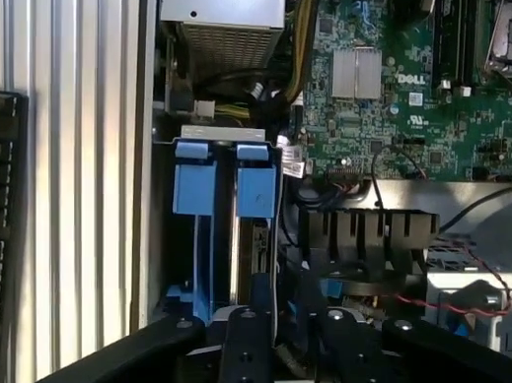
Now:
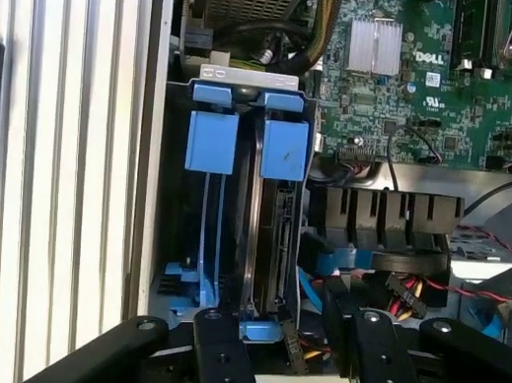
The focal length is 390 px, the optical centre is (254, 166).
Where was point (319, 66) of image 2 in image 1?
[299, 101]
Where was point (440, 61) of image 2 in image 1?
[422, 81]
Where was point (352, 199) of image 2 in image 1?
[333, 221]
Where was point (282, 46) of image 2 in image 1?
[270, 81]
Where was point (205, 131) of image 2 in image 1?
[188, 181]
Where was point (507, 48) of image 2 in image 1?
[487, 64]
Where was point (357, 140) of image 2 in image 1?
[344, 161]
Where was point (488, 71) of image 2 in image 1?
[468, 89]
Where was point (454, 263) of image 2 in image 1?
[431, 275]
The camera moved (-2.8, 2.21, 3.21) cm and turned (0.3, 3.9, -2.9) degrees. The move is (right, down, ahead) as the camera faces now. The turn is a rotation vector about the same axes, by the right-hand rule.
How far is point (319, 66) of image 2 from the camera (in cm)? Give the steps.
Match in image 1: (299, 101)
Lens distortion: small
With the camera's turn undone = (299, 101) rotated by (-0.3, -3.9, 2.9) degrees = (275, 105)
Disparity in x = 275 - 319 = -44 px
Pixels from centre = 275 - 254 = 21 px
Depth = (focal length × move right - pixels from centre × move ahead) / disparity = (390 × (-2.8) - 21 × 3.21) / (-44) = (-1092 - 67.41) / (-44) = -1159.41 / (-44) = 26.4 cm
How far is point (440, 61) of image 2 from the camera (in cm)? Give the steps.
Match in image 1: (422, 81)
Lens distortion: small
With the camera's turn undone = (422, 81) rotated by (-0.3, -3.9, 2.9) degrees = (395, 93)
Disparity in x = 395 - 440 = -45 px
Pixels from centre = 395 - 254 = 141 px
Depth = (focal length × move right - pixels from centre × move ahead) / disparity = (390 × (-2.8) - 141 × 3.21) / (-45) = (-1092 - 452.61) / (-45) = -1544.61 / (-45) = 34.3 cm
